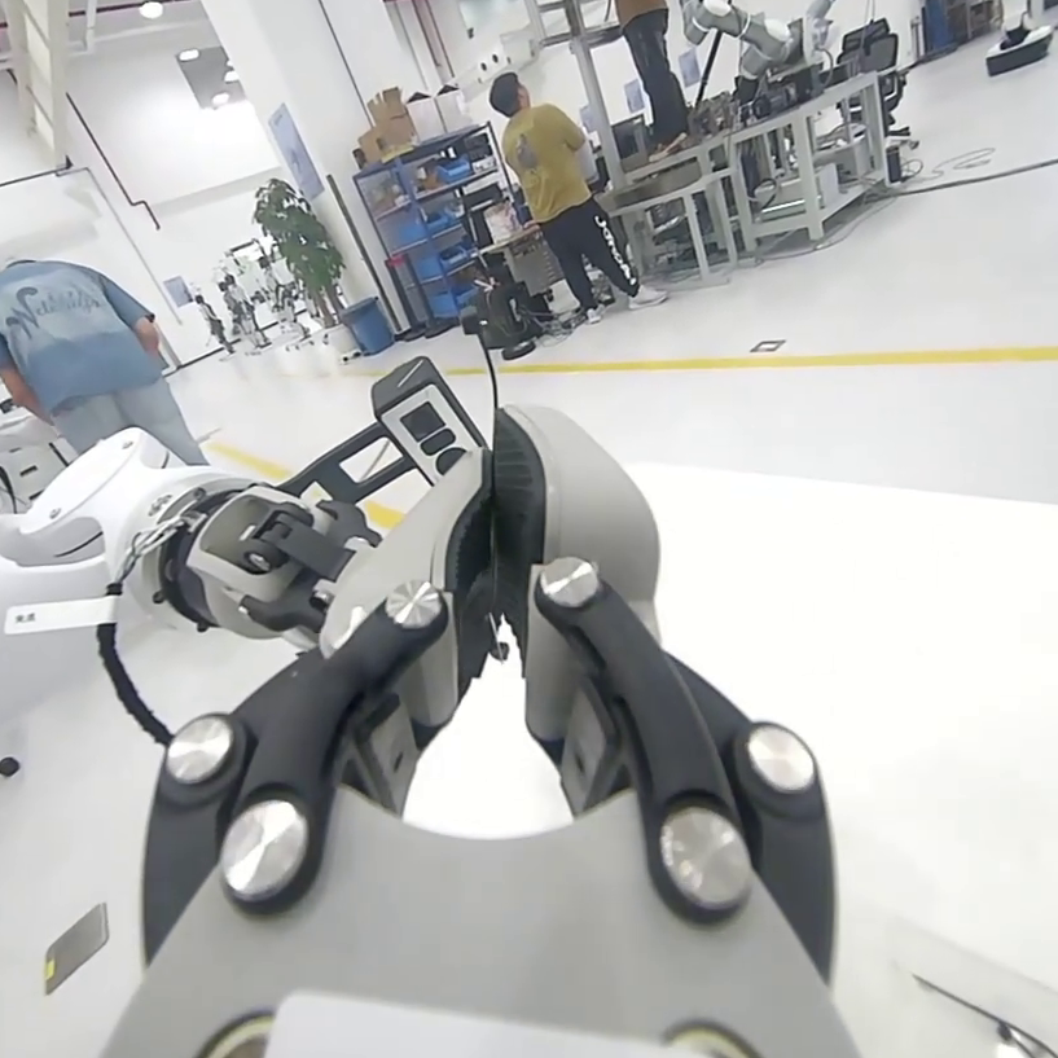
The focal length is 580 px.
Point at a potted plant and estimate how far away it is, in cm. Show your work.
Pixel: (281, 215)
Opposite edges: (263, 186), (339, 297)
Span in the image = √((339 - 263)² + (297 - 186)²) = 135 px
Actual span ≈ 119.2 cm
Depth = focal length · actual span / span in the image = 580 · 119.2 / 135 = 512.1 cm
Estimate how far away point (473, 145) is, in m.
5.031
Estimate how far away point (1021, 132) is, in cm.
380.4
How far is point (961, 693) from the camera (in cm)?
36.9
